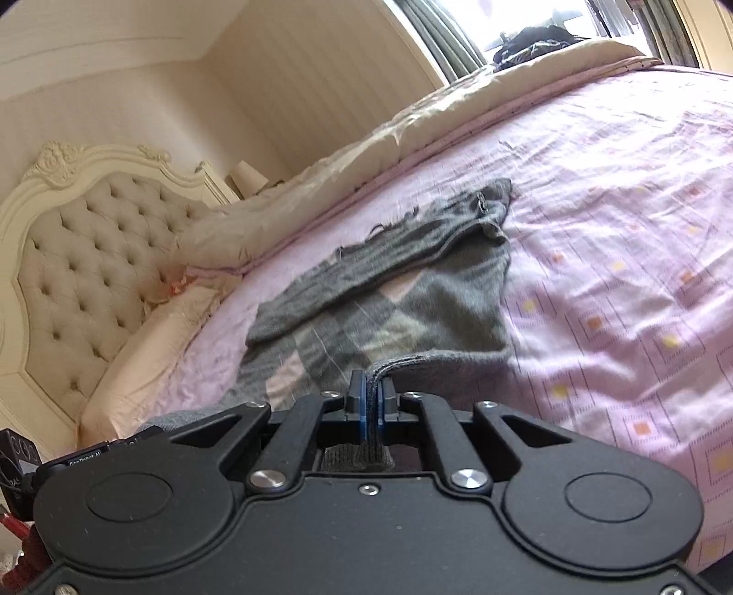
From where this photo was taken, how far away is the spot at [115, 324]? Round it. roughly 1.0m
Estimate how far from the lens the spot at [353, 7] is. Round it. roughly 1.7m
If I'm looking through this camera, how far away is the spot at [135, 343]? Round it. roughly 0.9m
